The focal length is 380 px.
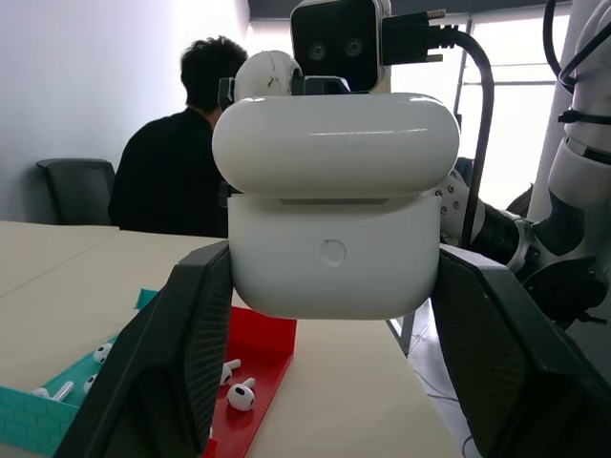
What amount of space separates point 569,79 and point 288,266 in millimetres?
315

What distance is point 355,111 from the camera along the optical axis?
0.075 m

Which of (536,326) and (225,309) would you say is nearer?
(536,326)

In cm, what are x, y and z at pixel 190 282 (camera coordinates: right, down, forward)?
(-2.2, 1.0, 7.3)

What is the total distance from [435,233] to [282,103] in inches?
1.79

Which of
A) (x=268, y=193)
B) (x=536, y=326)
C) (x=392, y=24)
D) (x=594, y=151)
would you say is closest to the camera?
(x=536, y=326)

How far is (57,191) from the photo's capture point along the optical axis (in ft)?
3.404

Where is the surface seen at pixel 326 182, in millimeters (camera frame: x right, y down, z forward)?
(5, -10, 78)

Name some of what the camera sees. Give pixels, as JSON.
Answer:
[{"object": "dark chair", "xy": [77, 190]}]

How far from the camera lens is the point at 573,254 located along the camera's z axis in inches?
11.41

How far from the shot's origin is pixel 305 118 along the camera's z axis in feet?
0.249

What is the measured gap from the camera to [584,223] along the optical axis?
289 millimetres

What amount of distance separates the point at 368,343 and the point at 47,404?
10.35 inches

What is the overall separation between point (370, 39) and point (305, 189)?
0.134 metres

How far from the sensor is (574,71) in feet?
0.938

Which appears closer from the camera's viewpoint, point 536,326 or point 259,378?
point 536,326

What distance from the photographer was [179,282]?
73 mm

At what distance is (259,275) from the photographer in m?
0.088
